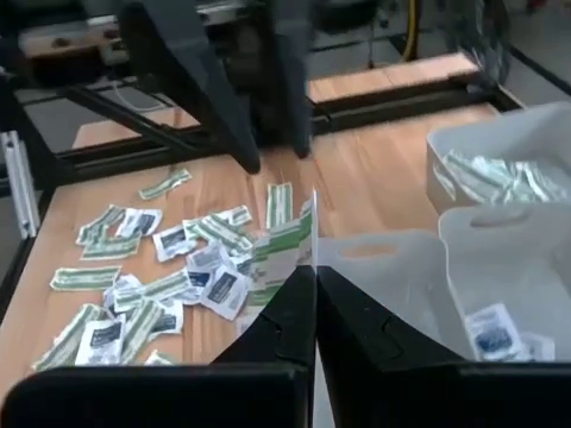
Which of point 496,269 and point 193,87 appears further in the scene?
point 496,269

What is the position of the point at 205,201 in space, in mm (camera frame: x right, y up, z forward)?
(-114, 18, 547)

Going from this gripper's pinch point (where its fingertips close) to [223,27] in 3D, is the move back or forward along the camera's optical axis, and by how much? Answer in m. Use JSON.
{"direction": "forward", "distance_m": 0.070}

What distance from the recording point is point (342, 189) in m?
0.53

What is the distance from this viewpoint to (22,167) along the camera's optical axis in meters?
0.54

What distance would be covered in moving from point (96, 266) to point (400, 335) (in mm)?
491

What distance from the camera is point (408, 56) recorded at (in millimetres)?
2496

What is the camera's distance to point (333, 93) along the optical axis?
71.4cm

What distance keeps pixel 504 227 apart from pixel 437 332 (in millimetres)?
128

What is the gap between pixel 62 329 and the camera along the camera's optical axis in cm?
42.3

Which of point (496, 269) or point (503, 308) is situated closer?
point (503, 308)

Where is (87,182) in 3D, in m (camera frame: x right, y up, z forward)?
(-0.317, 0.051, 0.610)

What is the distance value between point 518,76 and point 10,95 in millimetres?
2649

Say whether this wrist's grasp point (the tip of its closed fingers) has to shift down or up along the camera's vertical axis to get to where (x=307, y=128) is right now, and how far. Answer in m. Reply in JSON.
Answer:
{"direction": "up", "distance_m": 0.054}

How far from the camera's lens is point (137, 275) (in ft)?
1.52

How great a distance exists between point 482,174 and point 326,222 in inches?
7.72

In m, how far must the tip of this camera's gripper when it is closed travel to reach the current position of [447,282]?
0.28

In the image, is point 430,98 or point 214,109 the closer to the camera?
point 214,109

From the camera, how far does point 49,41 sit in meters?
0.15

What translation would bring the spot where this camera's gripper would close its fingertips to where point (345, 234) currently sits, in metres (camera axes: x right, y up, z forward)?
(0.065, -0.007, 0.367)

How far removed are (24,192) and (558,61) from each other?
294.3 cm

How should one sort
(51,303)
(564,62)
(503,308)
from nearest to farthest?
(503,308) < (51,303) < (564,62)

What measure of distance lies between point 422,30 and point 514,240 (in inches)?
106.15

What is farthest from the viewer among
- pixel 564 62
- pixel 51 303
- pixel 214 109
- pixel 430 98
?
pixel 564 62

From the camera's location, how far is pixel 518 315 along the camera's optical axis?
37.4cm

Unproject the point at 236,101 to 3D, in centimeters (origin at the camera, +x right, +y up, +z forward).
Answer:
(-1.9, 4.4, 15.2)

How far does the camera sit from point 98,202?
0.57 meters
